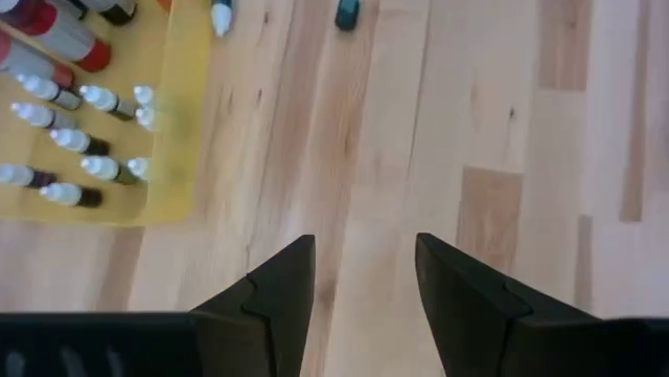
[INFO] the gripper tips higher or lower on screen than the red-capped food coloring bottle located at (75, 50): Lower
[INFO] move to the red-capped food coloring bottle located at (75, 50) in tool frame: Left: 239 millimeters, then up: 71 millimeters, then forward: 219 millimeters
